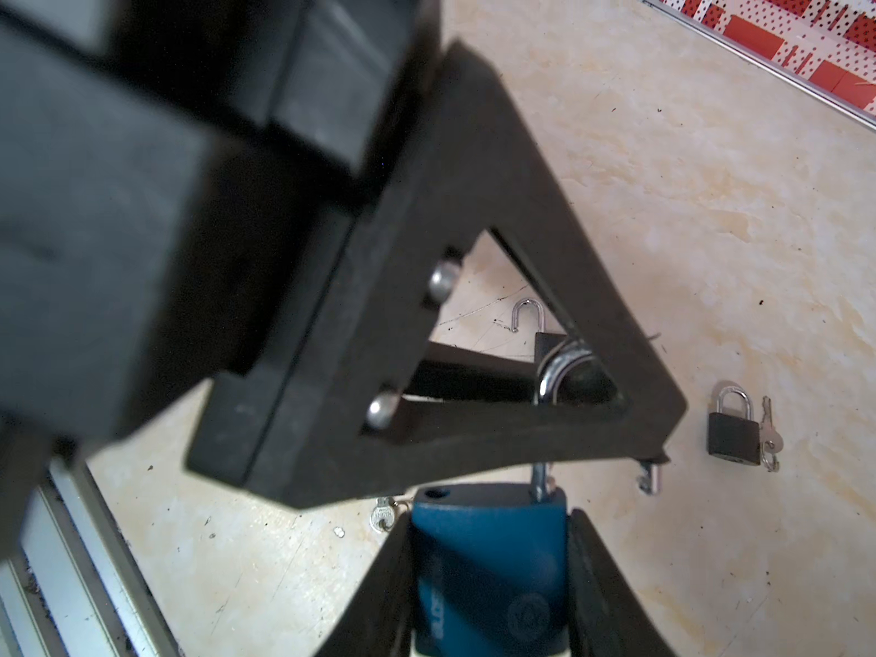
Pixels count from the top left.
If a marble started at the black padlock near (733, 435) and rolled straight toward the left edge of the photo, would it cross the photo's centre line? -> yes
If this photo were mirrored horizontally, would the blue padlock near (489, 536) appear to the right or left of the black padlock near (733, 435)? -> right
